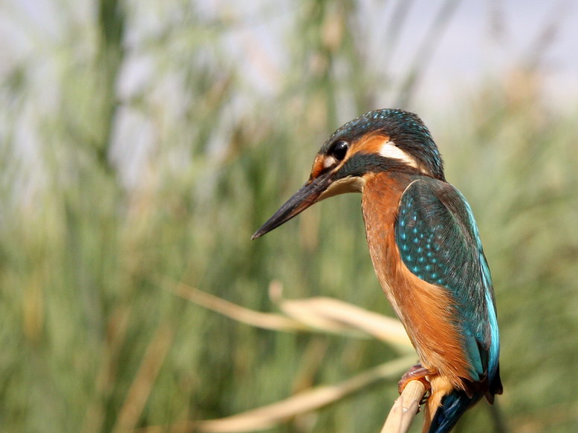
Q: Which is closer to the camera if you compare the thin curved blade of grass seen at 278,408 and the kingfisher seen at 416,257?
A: The kingfisher.
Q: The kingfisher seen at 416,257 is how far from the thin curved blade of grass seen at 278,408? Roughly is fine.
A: 11cm.
